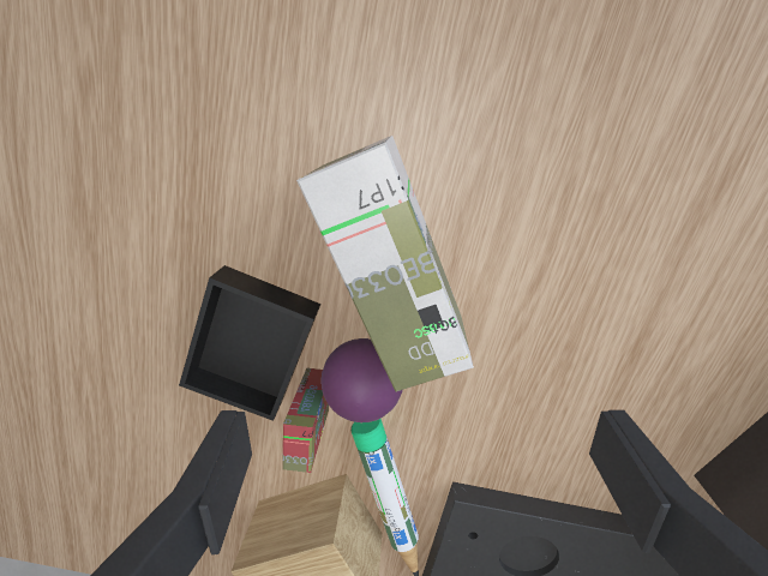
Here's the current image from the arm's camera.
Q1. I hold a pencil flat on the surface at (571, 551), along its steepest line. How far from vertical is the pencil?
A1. 90 degrees

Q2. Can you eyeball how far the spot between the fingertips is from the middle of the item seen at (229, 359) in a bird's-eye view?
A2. 10.1 cm

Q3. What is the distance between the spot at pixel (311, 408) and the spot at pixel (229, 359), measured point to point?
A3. 6.4 cm

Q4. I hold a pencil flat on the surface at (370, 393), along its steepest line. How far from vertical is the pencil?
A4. 68 degrees

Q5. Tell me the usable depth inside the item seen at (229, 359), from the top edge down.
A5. 1.6 cm

